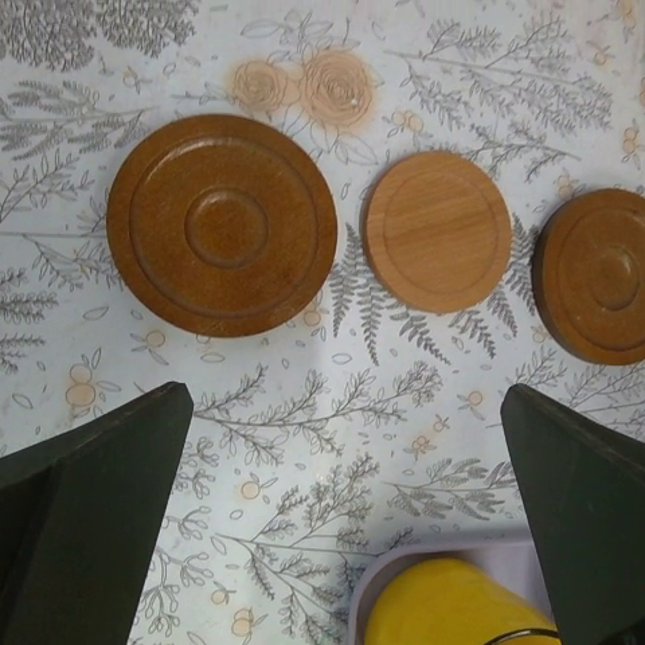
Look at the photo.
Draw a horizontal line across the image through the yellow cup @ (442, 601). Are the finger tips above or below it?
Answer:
In the image, the finger tips are above the yellow cup @ (442, 601).
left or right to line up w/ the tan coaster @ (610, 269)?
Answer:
The side of the gripper that the tan coaster @ (610, 269) is on is the right.
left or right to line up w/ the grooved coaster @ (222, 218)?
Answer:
The side of the gripper that the grooved coaster @ (222, 218) is on is the left.
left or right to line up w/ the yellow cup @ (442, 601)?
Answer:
The side of the gripper that the yellow cup @ (442, 601) is on is the right.
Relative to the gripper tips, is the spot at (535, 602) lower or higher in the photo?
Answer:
In the photo, the spot at (535, 602) appears lower than the gripper tips.
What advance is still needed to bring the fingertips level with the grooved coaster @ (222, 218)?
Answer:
Depth-wise, along the approach, the grooved coaster @ (222, 218) lies in front of the fingers by 12.4 centimeters.
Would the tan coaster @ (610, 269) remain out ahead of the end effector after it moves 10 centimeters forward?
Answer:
yep
